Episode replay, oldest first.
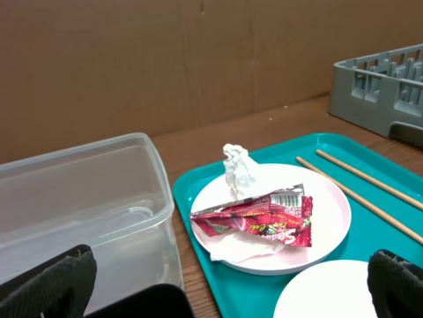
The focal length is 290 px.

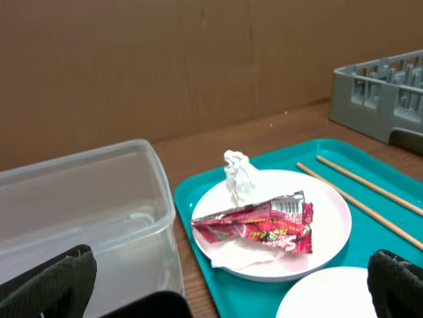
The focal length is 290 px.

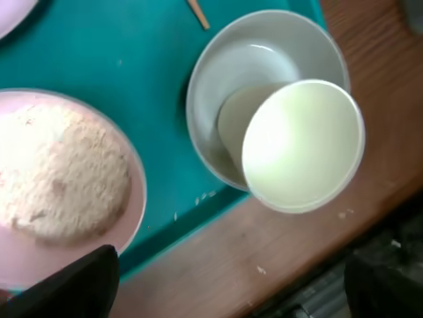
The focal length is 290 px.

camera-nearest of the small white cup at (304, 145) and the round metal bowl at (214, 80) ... the small white cup
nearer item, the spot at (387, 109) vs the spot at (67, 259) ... the spot at (67, 259)
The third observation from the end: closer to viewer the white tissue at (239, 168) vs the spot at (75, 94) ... the white tissue at (239, 168)
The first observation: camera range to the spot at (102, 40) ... 51.7 cm
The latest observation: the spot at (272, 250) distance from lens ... 28.3 cm
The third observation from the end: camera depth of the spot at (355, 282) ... 21.1 cm
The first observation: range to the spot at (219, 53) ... 58.4 cm
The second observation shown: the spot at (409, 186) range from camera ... 36.0 cm
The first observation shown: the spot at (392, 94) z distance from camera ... 45.4 cm
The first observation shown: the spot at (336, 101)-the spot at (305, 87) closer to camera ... the spot at (336, 101)
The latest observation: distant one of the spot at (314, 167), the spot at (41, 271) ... the spot at (41, 271)
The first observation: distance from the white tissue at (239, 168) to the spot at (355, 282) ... 15.8 cm
